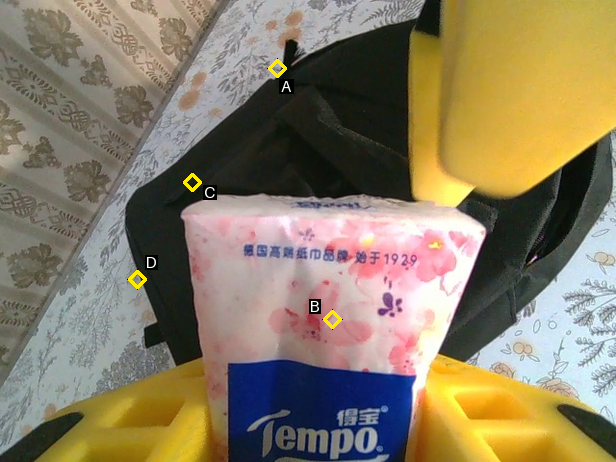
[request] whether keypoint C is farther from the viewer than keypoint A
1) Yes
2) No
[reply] 2
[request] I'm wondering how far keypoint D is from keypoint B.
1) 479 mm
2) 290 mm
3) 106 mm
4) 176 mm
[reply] 1
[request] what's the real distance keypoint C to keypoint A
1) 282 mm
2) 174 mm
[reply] 1
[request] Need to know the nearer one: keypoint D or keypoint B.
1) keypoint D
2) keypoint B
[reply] 2
